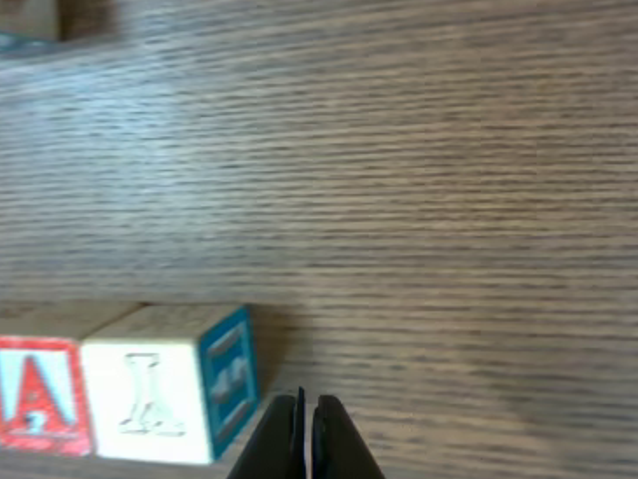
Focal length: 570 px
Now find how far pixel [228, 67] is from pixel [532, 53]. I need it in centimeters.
approx. 7.1 centimeters
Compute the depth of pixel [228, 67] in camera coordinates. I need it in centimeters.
approx. 13.9 centimeters
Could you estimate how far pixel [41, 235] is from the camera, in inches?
approx. 6.4 inches
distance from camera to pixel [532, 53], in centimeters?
approx. 12.1 centimeters
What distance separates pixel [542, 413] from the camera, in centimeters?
approx. 13.6 centimeters
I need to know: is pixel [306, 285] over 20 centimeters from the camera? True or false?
false
